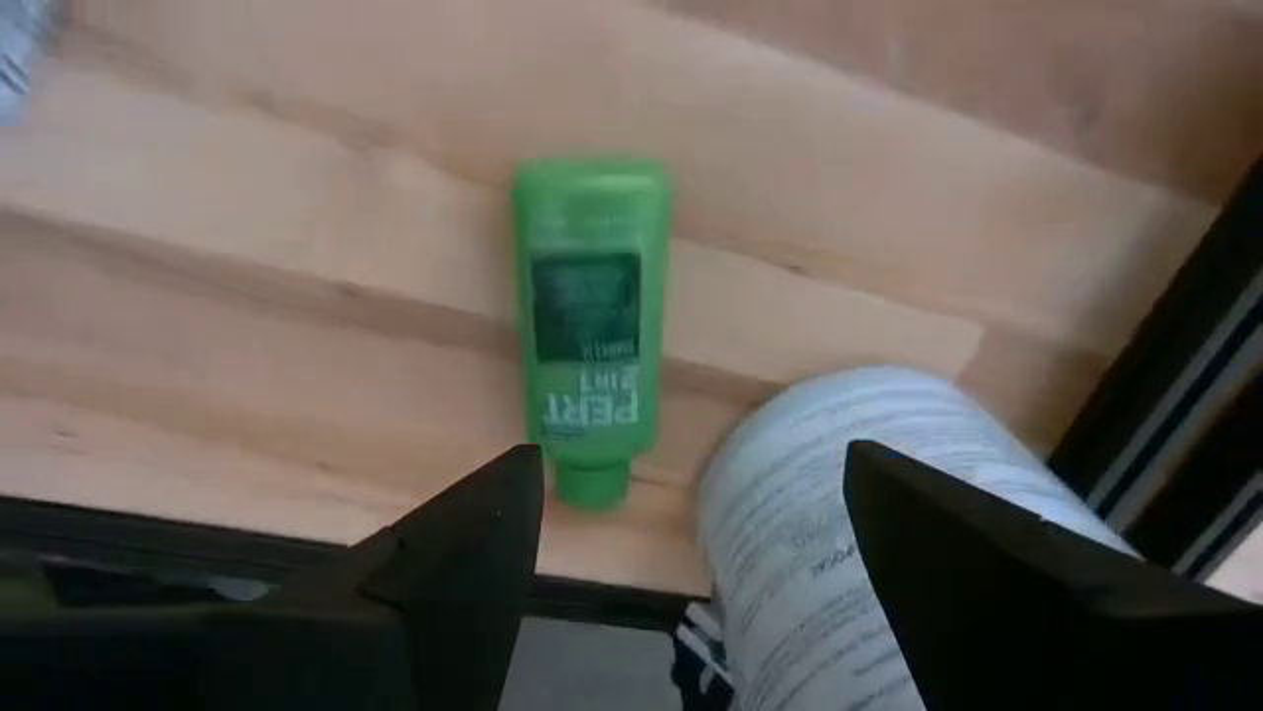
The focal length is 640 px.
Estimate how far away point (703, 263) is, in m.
0.183
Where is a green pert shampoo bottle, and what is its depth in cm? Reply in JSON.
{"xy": [594, 204], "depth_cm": 15.2}
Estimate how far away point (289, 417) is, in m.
0.191
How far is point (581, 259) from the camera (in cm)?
15.5
